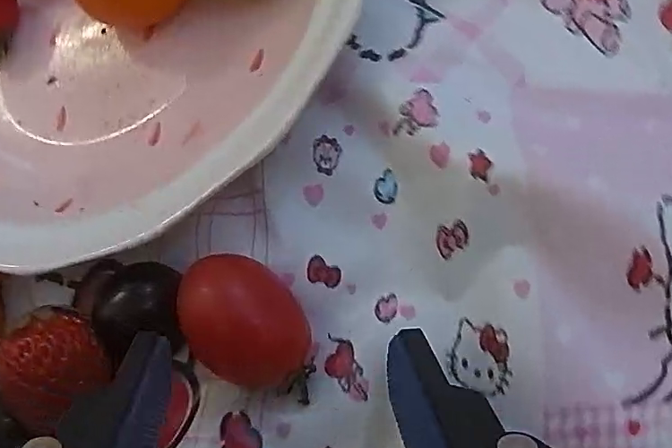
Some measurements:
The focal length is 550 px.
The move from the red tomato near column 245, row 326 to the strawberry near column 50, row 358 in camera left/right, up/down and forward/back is 5.0 centimeters to the left, 1.1 centimeters down and 0.3 centimeters forward.
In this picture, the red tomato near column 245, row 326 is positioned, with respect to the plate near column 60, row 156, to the right.
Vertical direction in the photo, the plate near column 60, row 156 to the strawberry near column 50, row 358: down.
